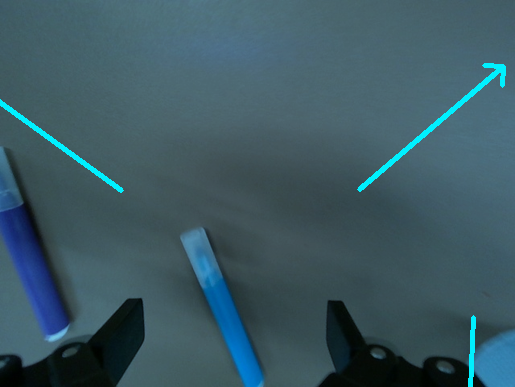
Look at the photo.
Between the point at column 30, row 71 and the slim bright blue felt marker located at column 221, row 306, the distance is 17.3 cm.
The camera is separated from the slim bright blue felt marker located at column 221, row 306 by 20.3 cm.
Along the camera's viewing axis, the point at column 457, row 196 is 18.2 cm out.
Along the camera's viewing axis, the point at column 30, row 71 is 16.3 cm out.
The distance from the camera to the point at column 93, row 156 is 17.8 cm.
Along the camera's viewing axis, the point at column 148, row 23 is 15.4 cm out.
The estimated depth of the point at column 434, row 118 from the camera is 16.7 cm.
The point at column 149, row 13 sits 15.3 cm from the camera.
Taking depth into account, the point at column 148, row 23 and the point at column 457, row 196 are 19.4 cm apart.
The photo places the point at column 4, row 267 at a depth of 20.4 cm.
